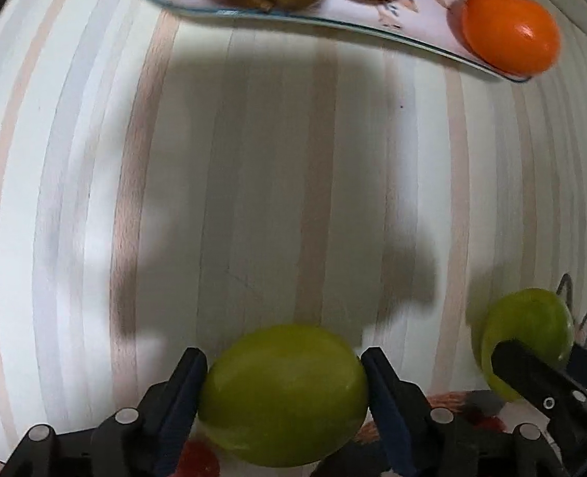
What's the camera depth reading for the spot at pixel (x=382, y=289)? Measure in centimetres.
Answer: 14.4 cm
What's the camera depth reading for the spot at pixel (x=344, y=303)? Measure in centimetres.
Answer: 14.0 cm
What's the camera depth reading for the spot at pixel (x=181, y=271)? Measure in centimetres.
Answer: 12.8 cm
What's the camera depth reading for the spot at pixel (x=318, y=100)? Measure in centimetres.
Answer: 14.1 cm
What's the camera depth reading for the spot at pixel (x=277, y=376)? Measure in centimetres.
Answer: 8.8 cm
